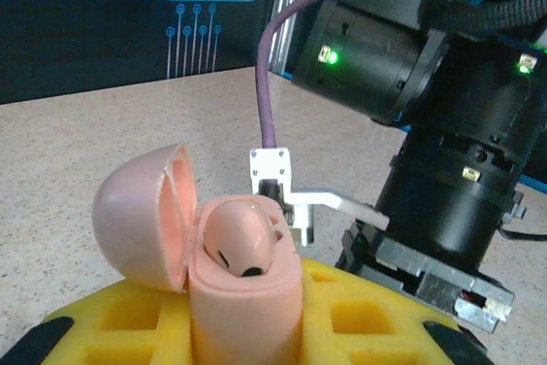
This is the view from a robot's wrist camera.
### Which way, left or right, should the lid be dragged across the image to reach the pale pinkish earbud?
Right.

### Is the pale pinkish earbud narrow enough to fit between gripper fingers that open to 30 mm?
Yes.

